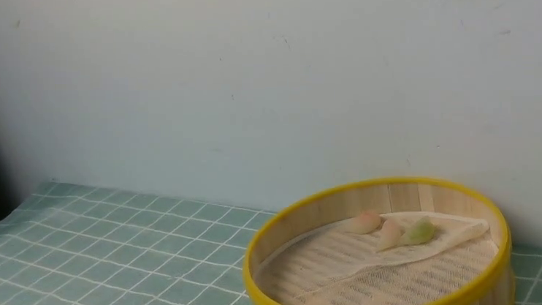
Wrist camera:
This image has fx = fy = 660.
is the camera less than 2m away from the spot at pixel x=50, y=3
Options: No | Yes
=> Yes
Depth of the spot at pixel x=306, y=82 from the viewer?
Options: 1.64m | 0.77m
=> 0.77m
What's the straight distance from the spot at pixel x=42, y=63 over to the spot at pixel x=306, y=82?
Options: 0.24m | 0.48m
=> 0.48m
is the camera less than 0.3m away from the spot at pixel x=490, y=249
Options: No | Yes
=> No
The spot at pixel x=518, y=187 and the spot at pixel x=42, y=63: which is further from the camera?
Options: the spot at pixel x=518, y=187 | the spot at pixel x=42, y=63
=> the spot at pixel x=42, y=63
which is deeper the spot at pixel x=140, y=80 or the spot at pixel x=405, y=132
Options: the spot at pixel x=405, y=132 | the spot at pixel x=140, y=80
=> the spot at pixel x=140, y=80
